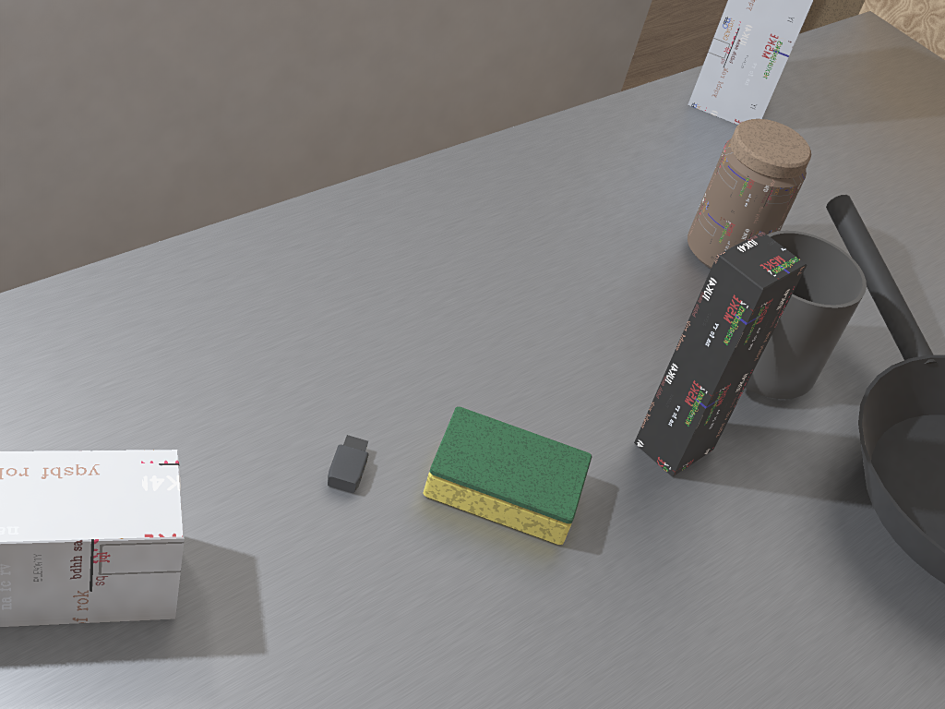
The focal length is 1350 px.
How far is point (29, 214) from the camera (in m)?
1.362
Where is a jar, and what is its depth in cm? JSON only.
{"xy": [749, 187], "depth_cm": 109.3}
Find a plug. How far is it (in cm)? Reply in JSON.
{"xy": [348, 464], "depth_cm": 89.9}
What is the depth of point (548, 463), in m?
0.914
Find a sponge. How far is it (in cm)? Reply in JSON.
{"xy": [508, 475], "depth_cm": 89.9}
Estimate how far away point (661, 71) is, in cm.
309.9
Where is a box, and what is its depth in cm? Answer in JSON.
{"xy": [718, 351], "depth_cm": 89.5}
